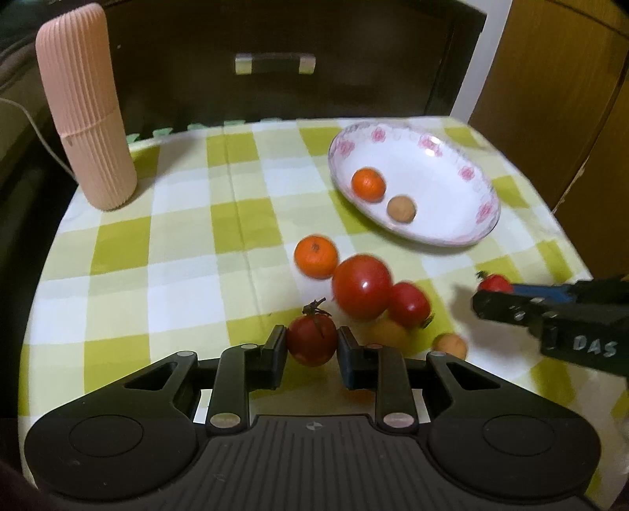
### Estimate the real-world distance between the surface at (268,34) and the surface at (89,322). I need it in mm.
328

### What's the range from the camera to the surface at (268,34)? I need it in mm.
245

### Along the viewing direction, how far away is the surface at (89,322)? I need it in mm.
166

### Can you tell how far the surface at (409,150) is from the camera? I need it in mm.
315

